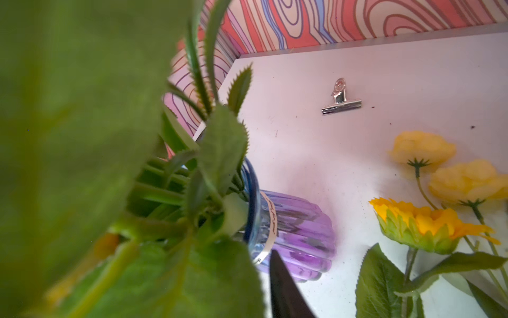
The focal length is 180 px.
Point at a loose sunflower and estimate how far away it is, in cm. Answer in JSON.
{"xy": [422, 222], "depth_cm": 16.8}
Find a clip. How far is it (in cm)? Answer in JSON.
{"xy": [340, 101], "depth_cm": 33.0}
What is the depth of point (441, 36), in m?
0.283
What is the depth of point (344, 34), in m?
0.384
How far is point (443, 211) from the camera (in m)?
0.168
